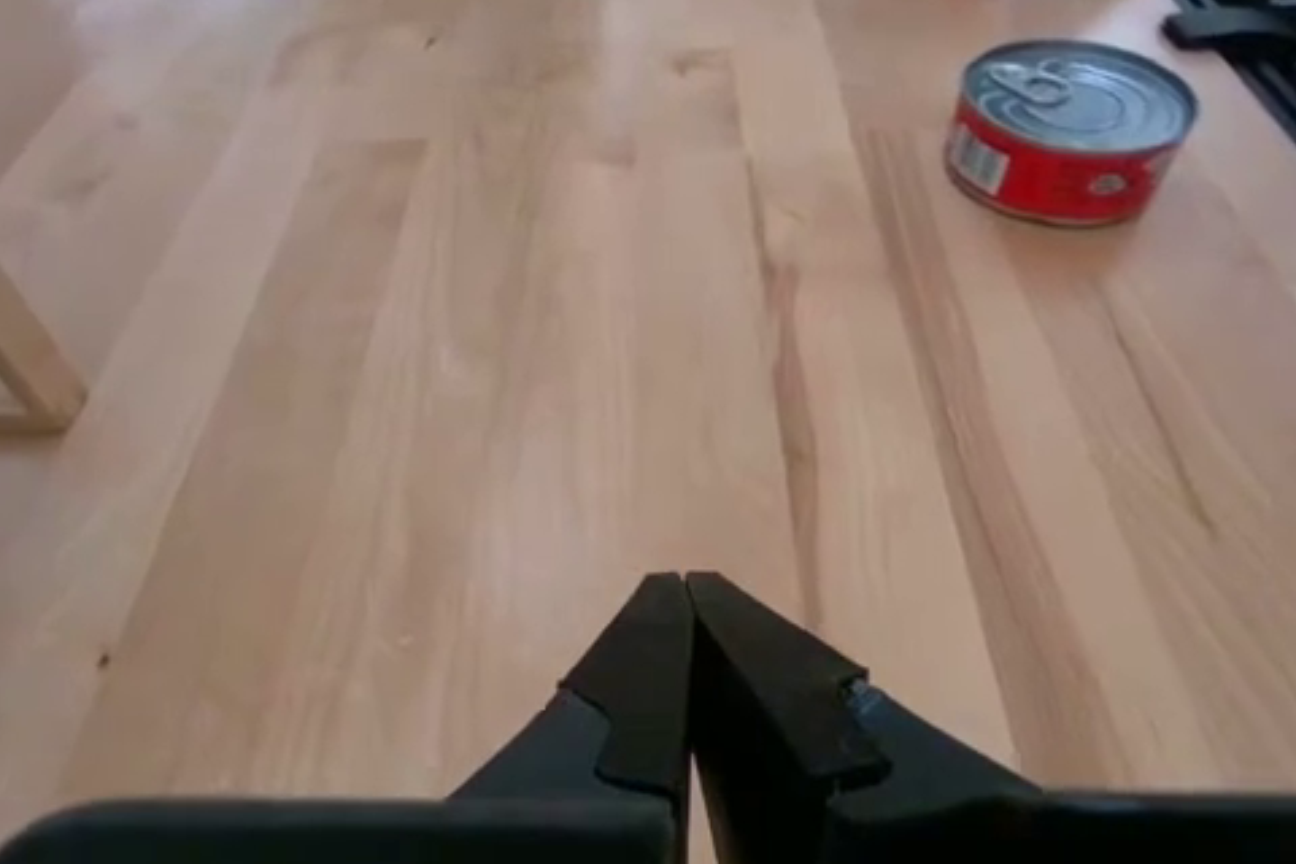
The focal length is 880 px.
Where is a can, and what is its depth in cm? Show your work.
Pixel: (1070, 125)
Endpoints: (959, 104), (1171, 157)
Size in the image = sqrt((1171 - 959)^2 + (157 - 104)^2) = 219 px
True size ≈ 7.8 cm
Depth = focal length * true size / size in the image = 880 * 7.8 / 219 = 31.3 cm
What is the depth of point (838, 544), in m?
0.250
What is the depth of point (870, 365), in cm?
29.4
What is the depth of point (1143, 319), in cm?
30.4
